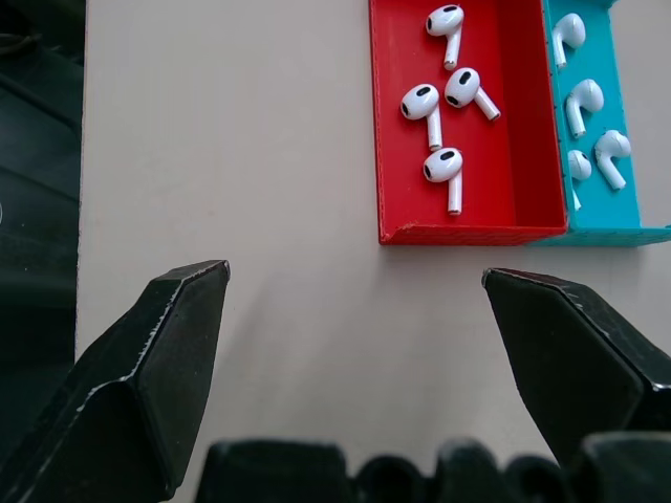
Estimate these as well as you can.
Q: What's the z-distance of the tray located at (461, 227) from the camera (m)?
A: Around 0.158 metres
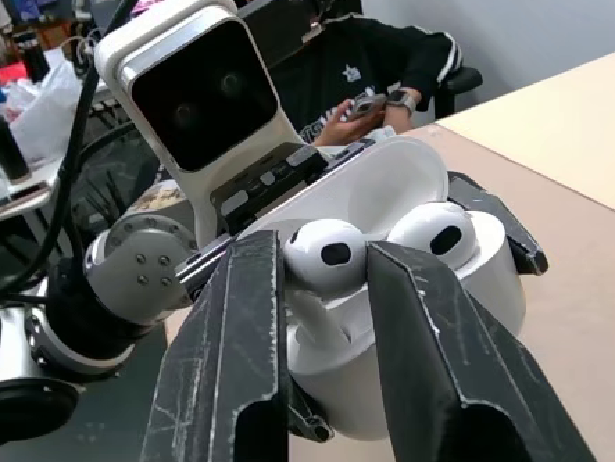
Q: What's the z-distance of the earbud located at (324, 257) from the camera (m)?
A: Around 0.100 metres
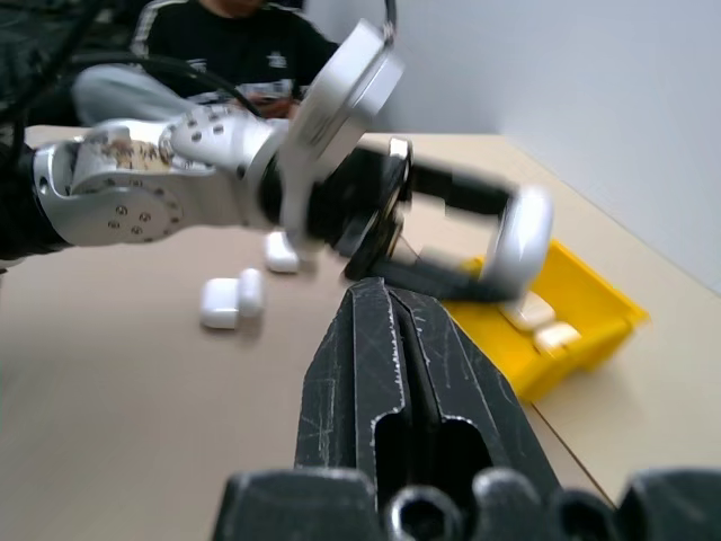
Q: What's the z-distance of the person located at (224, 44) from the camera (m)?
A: Around 0.935 metres
